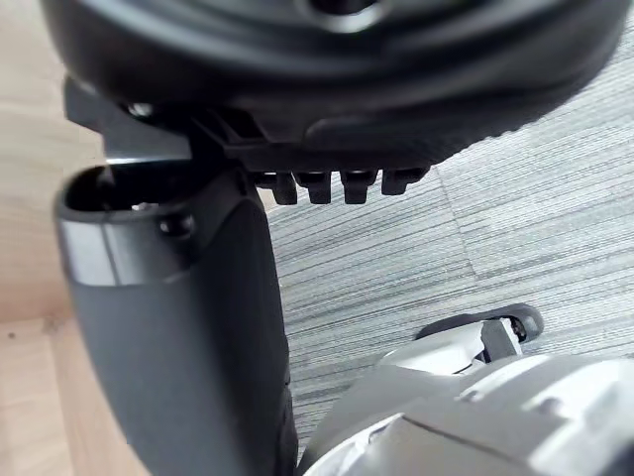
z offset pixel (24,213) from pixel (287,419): 21.5 cm.
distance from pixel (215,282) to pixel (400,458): 6.9 cm.
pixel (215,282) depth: 5.1 cm.
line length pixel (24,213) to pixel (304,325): 44.4 cm.
